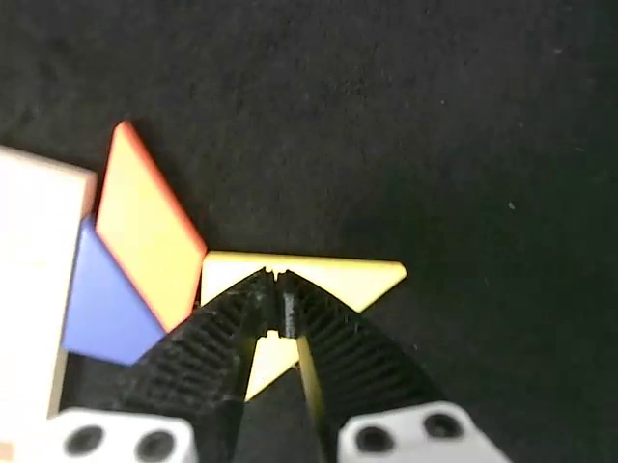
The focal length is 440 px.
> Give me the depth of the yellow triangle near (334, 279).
15.9 cm.
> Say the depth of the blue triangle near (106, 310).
15.8 cm.
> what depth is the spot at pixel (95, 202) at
15.3 cm.
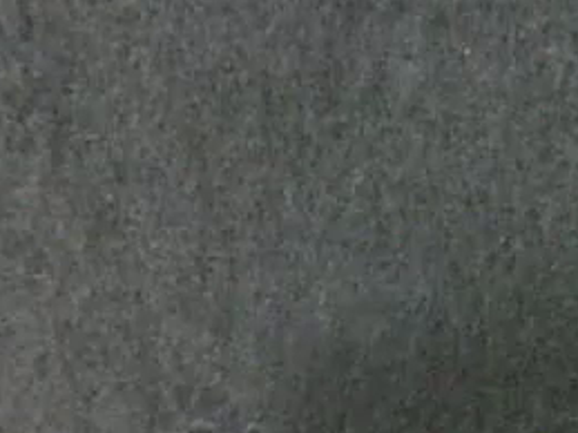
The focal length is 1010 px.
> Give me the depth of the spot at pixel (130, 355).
14.2 cm.
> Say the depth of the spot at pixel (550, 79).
14.4 cm.
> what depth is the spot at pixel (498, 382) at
14.1 cm.
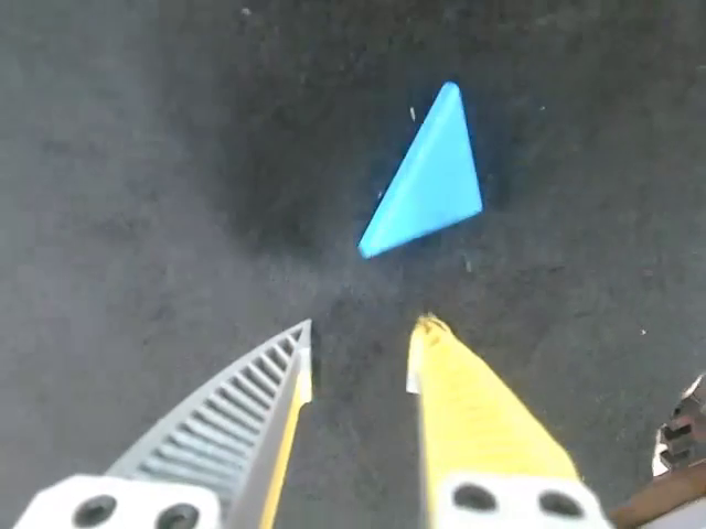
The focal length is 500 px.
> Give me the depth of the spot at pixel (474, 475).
7.6 cm.
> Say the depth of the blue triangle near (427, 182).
13.2 cm.
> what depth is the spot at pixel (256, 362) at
11.1 cm.
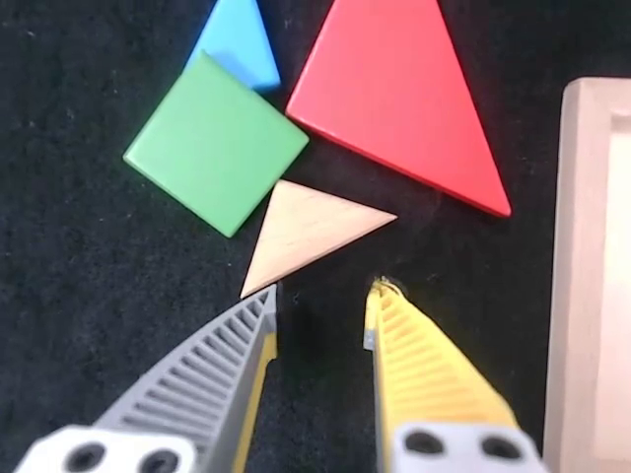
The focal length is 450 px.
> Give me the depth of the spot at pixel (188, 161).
11.9 cm.
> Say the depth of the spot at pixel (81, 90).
13.0 cm.
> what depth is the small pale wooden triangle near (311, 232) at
12.3 cm.
